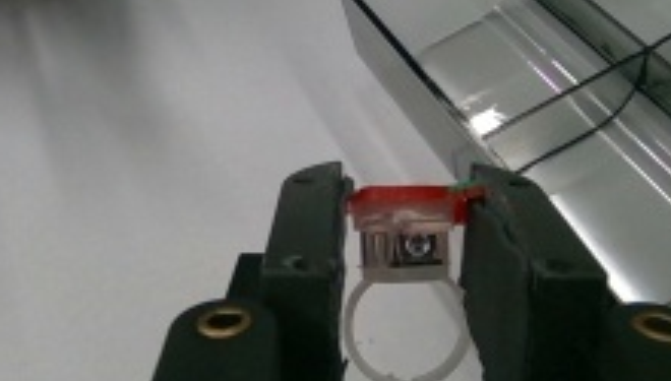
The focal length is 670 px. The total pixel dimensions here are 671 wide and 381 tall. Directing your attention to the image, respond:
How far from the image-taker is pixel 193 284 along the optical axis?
0.641 feet

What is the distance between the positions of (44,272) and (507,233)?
0.565ft

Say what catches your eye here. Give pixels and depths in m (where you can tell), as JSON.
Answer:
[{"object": "box wall", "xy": [410, 62], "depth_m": 0.164}, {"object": "small toy ring", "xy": [404, 260]}]

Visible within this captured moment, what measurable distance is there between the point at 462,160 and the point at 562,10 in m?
0.070

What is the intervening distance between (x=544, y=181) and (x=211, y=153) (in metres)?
0.106

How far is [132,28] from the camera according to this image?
268 mm

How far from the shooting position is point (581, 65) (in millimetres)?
203

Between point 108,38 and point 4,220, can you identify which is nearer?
point 4,220

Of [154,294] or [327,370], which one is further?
[154,294]

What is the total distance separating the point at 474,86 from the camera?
0.210 metres

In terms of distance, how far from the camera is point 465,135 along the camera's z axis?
15.4 centimetres

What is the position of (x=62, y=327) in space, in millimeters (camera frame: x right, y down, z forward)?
(-80, 40, 197)

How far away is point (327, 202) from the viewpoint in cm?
8.8

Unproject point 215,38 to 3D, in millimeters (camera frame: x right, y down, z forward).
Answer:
(-46, -59, 254)

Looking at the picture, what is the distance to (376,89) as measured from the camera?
8.75 inches

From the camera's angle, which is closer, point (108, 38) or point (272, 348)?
point (272, 348)

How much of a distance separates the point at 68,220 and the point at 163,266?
1.65 inches

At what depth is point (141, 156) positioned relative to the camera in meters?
0.228
